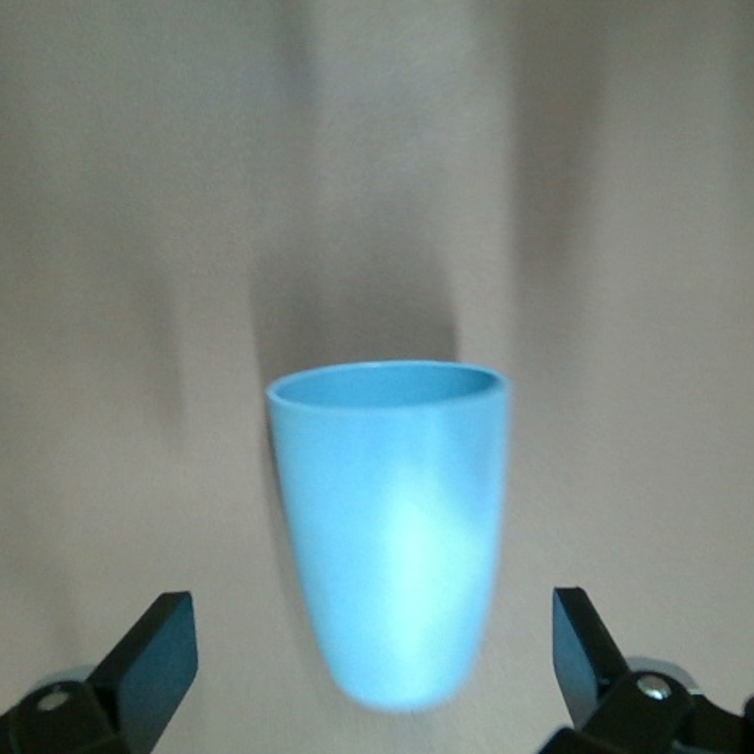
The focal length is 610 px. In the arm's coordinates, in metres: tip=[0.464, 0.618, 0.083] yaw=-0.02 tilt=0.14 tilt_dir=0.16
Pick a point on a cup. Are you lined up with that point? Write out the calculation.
Cup: pixel (387, 527)
Where the gripper would land: (367, 560)
Error right in the picture ≈ 0.006 m
Error up in the picture ≈ 0.011 m
Picture right, in the arm's axes = (cos(yaw), sin(yaw)) = (cos(-0.02), sin(-0.02)) = (1.000, -0.020)
Picture up, in the arm's axes = (-sin(yaw), cos(yaw)) = (0.020, 1.000)
Move = error right × picture right + error up × picture up = 0.006 × (1.000, -0.020) + 0.011 × (0.020, 1.000) = (0.006, 0.011) m
New position = tip + move = (0.464, 0.618) + (0.006, 0.011) = (0.470, 0.629) m
Distance to move = √(0.006² + 0.011²) = 0.013 m
Lined up (within 0.02 m)? 0.013 < 0.02, so yes
